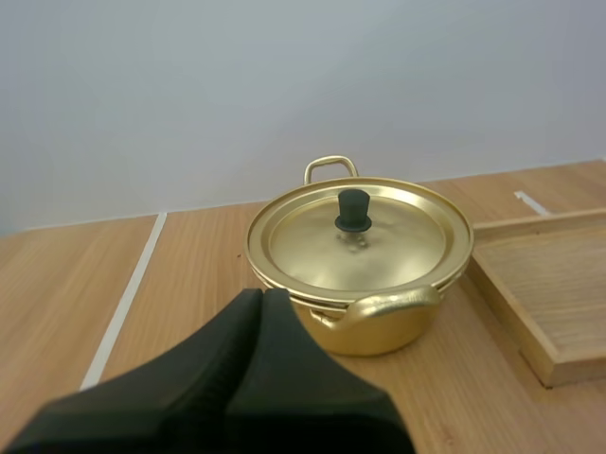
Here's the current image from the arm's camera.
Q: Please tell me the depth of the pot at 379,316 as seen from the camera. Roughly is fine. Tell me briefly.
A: 20 cm, roughly.
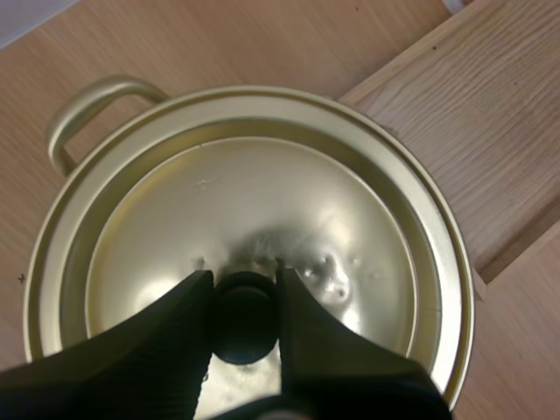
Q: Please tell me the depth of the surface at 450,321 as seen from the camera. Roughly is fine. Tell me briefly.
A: 15 cm, roughly.
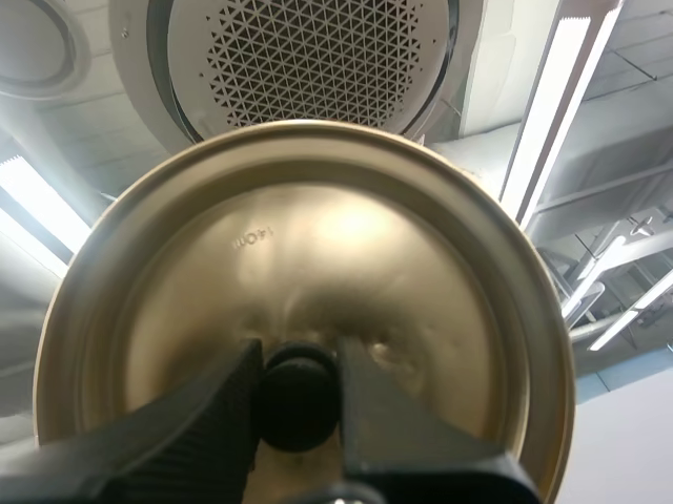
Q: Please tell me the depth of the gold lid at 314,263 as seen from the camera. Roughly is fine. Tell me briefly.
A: 15 cm, roughly.
